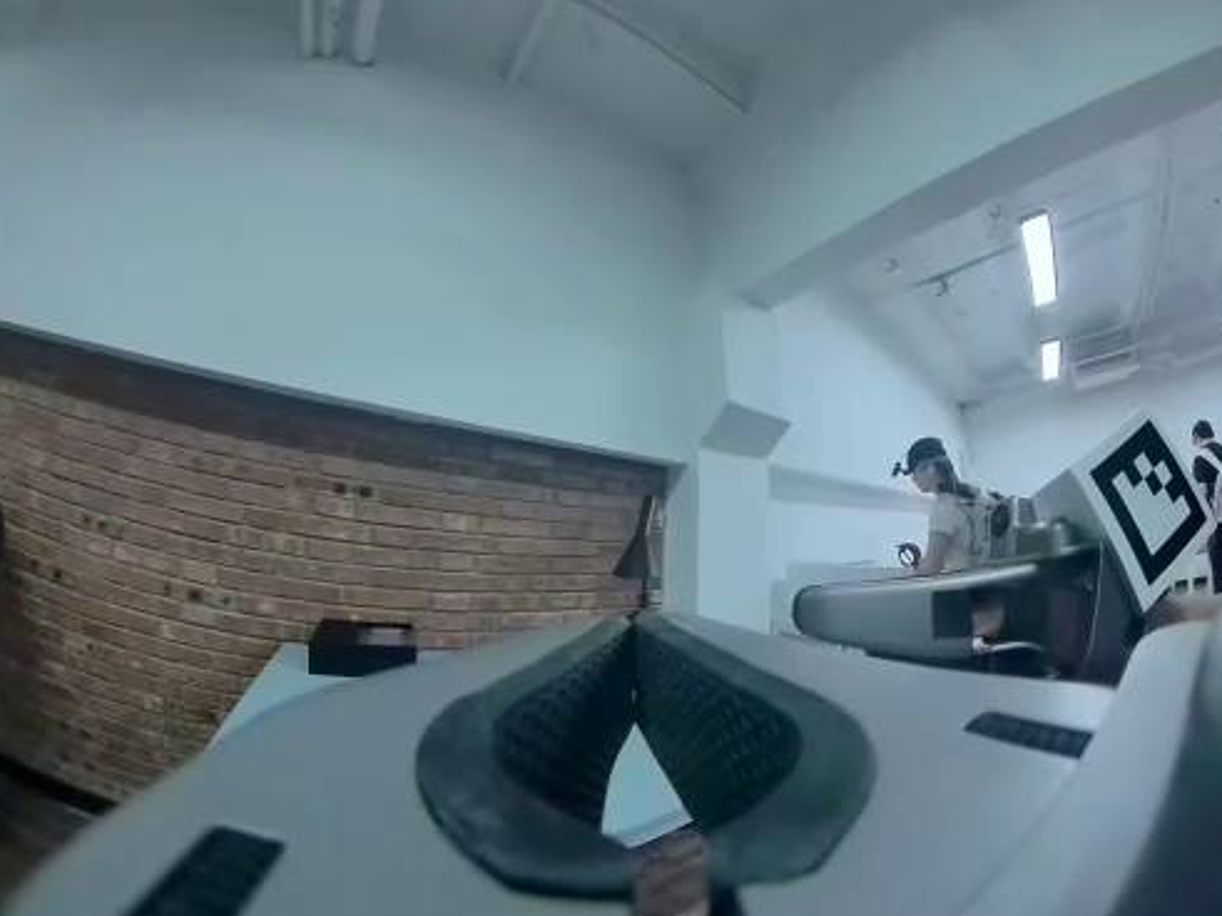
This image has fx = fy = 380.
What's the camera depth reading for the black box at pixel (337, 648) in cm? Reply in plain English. In this image, the depth of the black box at pixel (337, 648) is roughly 65.1 cm.
